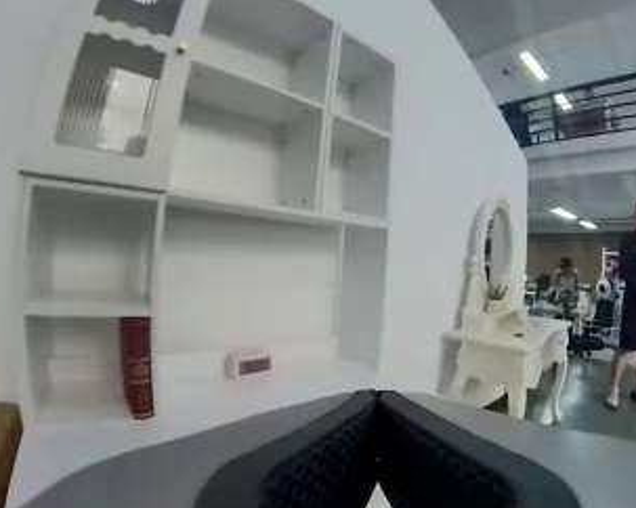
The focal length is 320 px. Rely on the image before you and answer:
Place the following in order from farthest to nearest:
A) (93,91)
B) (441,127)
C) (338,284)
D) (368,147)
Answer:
(441,127)
(338,284)
(368,147)
(93,91)

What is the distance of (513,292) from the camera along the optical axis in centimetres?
203.5

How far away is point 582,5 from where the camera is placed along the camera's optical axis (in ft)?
8.40

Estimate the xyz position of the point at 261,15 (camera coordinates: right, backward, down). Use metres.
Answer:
(-0.209, -0.870, -0.757)

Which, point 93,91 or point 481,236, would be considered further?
point 481,236

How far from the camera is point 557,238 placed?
4100 mm

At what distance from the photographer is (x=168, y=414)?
0.72m

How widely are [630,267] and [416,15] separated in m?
2.58

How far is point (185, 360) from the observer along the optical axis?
36.54 inches

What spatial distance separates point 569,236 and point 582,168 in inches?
48.17

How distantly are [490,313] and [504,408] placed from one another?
38.09 inches

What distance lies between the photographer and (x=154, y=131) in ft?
2.05

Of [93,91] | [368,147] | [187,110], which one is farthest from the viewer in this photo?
[368,147]

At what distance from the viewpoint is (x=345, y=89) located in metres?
1.21

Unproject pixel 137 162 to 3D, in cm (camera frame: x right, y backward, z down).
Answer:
(-37.7, -61.3, -18.2)

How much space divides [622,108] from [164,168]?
5017 millimetres

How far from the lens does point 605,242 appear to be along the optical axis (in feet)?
11.49

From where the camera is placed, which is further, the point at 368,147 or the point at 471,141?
the point at 471,141

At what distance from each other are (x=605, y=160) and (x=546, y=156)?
0.83 meters

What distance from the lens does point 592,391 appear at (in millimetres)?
2127

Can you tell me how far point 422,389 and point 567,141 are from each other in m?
4.02

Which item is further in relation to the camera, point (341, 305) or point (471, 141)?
point (471, 141)

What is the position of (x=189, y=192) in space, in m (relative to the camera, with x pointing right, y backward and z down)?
(-0.288, -0.691, -0.135)
